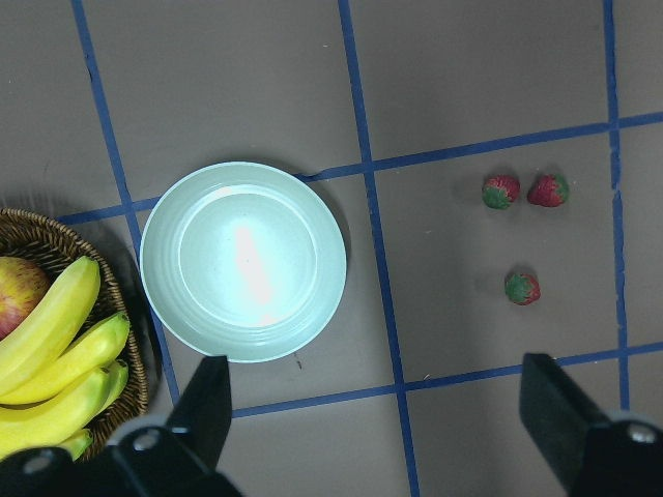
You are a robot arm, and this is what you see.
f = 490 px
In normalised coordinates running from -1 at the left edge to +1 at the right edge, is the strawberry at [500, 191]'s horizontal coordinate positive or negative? positive
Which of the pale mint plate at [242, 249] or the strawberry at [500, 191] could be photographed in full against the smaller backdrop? the strawberry
